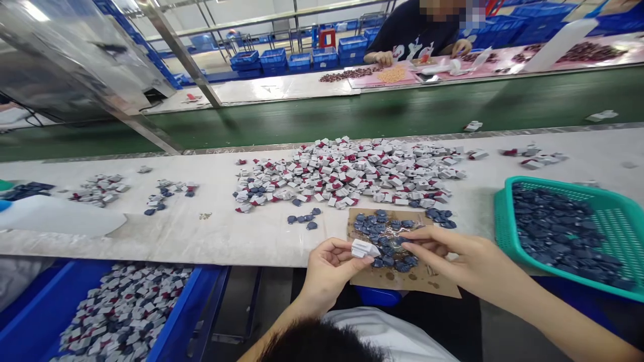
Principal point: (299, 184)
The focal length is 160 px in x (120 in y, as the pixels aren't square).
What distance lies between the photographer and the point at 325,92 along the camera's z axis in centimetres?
73.5

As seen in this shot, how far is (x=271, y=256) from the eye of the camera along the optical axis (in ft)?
1.016

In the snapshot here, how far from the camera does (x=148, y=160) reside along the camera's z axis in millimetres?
572

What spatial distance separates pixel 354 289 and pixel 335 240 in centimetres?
35.2

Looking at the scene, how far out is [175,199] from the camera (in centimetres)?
44.1

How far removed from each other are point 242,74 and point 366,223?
402.2 cm

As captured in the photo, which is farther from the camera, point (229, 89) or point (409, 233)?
point (229, 89)

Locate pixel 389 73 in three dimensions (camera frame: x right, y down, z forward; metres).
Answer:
(0.435, -0.707, 0.767)

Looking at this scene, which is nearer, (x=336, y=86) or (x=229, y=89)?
(x=336, y=86)

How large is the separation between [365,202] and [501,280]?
226 millimetres

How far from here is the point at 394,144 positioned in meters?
0.422

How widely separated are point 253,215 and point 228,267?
1.085ft

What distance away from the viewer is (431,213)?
0.318 m

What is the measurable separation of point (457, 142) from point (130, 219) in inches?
35.85

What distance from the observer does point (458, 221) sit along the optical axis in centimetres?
31.5

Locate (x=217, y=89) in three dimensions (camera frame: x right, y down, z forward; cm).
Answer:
(-48.2, -72.9, 93.3)

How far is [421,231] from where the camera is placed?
19.0cm

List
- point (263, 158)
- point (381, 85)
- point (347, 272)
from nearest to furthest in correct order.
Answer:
point (347, 272)
point (263, 158)
point (381, 85)

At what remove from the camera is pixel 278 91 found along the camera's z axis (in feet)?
2.718

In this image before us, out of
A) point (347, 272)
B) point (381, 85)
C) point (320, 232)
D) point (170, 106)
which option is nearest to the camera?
point (347, 272)

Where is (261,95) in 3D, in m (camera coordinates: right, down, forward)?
(-0.194, -0.591, 0.805)

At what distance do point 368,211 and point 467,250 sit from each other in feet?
0.609

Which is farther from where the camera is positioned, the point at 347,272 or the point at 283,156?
the point at 283,156
